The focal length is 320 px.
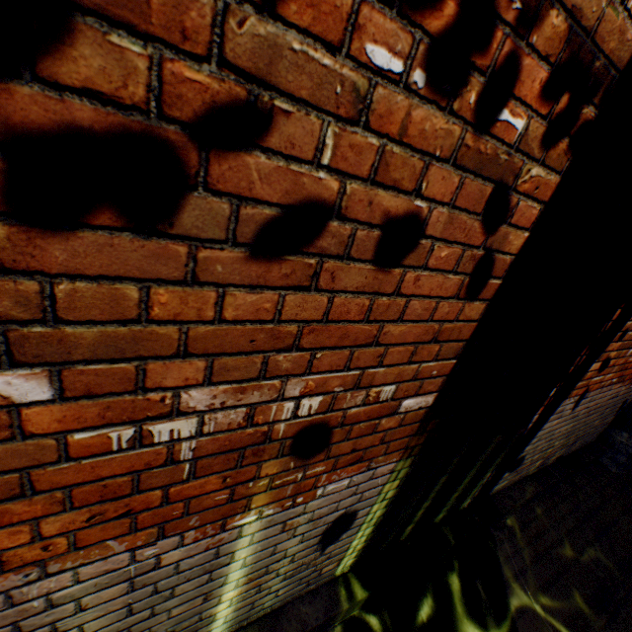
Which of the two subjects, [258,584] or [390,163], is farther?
[258,584]

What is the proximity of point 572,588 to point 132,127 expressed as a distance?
16.3ft

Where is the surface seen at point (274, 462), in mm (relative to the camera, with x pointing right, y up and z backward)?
(-158, -552, -1190)

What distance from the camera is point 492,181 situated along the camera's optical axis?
0.96m

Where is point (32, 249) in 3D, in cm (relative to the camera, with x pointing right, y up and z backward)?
(-48, 11, -53)

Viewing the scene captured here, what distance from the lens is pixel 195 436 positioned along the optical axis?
0.93 meters

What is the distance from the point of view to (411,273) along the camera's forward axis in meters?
1.00

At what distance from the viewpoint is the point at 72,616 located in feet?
3.62

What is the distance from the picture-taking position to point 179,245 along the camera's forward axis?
640 mm

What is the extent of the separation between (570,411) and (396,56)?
12.0 feet

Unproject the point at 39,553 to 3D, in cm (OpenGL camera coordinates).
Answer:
(-78, -67, -89)

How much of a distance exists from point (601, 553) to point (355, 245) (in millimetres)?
5158

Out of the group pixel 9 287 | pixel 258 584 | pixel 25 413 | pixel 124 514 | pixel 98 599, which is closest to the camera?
pixel 9 287

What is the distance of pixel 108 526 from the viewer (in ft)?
3.14

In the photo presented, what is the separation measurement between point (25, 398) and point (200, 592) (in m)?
1.36

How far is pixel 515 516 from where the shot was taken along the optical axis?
3410 millimetres

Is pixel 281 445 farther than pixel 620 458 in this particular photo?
No

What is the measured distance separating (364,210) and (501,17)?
505 mm

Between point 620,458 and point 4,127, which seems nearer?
point 4,127

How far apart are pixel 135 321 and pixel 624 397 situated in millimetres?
5743

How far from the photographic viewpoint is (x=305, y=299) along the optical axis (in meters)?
0.86

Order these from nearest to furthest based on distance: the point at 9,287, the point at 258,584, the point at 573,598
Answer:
the point at 9,287, the point at 258,584, the point at 573,598

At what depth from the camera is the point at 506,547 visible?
10.2 feet
